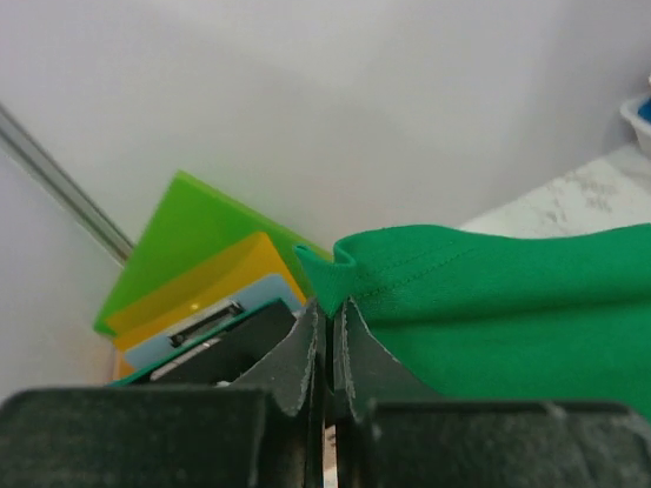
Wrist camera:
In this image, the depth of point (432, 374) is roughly 15.8 centimetres.
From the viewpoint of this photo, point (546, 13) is 70.5 centimetres away.
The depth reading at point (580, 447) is 3.1 centimetres.
